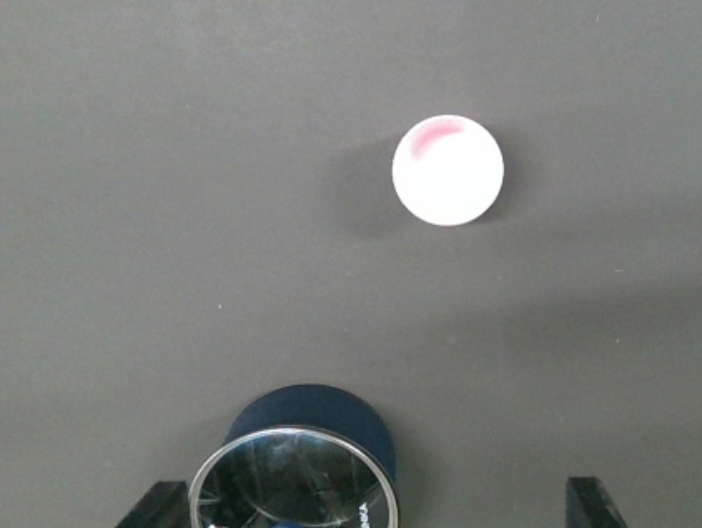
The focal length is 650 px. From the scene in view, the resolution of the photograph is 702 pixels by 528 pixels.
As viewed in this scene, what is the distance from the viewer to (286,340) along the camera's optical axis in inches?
22.58

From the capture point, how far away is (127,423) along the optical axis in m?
0.610

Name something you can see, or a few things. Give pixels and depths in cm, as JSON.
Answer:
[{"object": "pink cup", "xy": [448, 170], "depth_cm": 45.1}, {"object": "dark saucepan", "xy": [300, 512], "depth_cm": 53.1}]

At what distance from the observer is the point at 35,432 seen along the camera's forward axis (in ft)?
2.038

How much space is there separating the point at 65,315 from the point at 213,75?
0.809ft

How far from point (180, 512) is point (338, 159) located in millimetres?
402

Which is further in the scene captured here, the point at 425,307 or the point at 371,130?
the point at 425,307

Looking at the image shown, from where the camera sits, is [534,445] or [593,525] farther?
[534,445]

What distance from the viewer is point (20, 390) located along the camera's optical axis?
610 millimetres

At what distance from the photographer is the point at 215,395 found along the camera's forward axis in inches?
23.40

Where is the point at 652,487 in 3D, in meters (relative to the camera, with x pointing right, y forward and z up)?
(0.288, 0.583, -0.213)

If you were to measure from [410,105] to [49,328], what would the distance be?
367 mm

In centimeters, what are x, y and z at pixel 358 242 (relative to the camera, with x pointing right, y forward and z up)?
(0.7, 54.3, 1.8)

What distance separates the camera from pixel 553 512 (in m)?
0.600

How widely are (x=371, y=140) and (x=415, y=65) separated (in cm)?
6.7

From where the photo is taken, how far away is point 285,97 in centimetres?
51.5

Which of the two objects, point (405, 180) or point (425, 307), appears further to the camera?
point (425, 307)

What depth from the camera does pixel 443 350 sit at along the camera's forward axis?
56.3 centimetres
